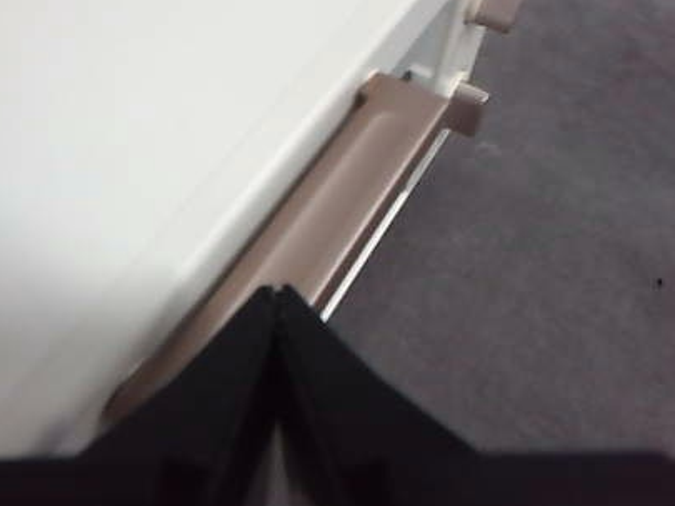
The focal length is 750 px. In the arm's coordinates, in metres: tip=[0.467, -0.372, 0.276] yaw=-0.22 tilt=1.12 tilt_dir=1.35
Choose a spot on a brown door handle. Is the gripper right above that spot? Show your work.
Brown door handle: at (315, 233)
Going straight down, the gripper lands at: (282, 447)
Offset right in the image ≈ 0.009 m
Offset up in the image ≈ 0.064 m
Image right, in the arm's axes = (cos(yaw), sin(yaw)) = (cos(-0.22), sin(-0.22)) = (0.976, -0.218)
Image up, in the arm's axes = (-sin(yaw), cos(yaw)) = (0.218, 0.976)
Move = offset right * image right + offset up * image up = 0.009 * (0.976, -0.218) + 0.064 * (0.218, 0.976) = (0.023, 0.061) m
Target = tip + move = (0.467, -0.372) + (0.023, 0.061) = (0.490, -0.311) m
Length of the move = sqrt(0.023^2 + 0.061^2) = 0.065 m
Lined up (within 0.02 m)? 0.065 >= 0.02, so no
